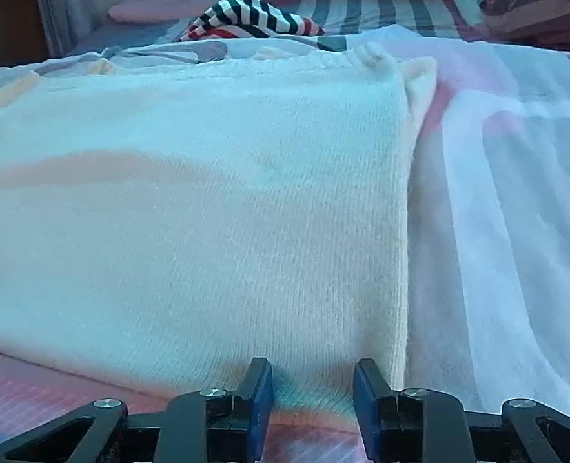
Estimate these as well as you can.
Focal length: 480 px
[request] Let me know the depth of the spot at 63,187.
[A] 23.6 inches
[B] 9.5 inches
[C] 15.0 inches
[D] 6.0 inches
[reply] [B]
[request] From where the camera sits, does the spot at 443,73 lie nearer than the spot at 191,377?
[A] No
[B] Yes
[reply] [A]
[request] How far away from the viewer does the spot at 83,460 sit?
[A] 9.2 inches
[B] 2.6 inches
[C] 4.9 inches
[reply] [B]
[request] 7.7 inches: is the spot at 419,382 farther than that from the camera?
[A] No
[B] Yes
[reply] [A]
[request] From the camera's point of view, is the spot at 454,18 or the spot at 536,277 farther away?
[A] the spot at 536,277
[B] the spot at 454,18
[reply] [B]
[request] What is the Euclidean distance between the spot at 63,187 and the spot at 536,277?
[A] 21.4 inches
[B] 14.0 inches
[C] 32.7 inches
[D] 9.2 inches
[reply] [D]
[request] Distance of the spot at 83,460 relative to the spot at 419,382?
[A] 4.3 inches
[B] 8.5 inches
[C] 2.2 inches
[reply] [A]
